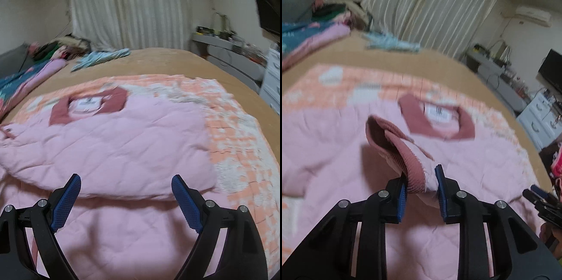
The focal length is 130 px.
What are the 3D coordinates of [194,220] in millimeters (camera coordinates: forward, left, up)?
(66, -35, -49)

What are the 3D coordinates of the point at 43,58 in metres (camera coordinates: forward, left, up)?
(1.251, 1.345, 1.200)

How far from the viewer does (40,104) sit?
461mm

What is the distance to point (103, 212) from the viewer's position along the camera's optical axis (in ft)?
0.479

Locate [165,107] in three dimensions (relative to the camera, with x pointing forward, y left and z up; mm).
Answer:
(248, -50, 63)

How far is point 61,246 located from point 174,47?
286.4 centimetres

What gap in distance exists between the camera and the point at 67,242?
0.109 m

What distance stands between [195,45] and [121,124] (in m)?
2.820

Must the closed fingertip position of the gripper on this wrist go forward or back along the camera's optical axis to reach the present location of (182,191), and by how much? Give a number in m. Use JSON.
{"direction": "back", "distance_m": 0.038}

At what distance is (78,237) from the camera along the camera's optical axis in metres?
0.117

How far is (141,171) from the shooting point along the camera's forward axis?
0.527ft

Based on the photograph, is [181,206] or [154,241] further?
[154,241]

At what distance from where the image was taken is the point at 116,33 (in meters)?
1.813

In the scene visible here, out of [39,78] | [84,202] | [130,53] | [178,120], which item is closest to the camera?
[84,202]

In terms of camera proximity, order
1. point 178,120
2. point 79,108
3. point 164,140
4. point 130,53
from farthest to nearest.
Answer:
point 130,53 → point 79,108 → point 178,120 → point 164,140

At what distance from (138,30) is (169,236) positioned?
8.898 ft

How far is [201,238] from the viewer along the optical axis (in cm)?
4.5

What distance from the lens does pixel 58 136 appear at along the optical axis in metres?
0.202

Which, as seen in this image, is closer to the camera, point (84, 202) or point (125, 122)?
point (84, 202)

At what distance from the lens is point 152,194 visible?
0.485ft

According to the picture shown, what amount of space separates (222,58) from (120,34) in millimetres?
1780

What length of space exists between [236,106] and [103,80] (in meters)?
0.514

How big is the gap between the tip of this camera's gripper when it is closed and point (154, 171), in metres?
0.046

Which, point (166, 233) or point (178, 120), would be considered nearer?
point (166, 233)

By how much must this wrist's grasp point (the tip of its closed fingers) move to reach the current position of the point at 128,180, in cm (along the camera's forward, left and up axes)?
(2.4, 0.1, -1.0)

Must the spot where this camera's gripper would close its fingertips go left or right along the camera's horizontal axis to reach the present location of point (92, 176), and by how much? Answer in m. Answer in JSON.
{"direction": "left", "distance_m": 0.047}

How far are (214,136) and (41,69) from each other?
138.3 cm
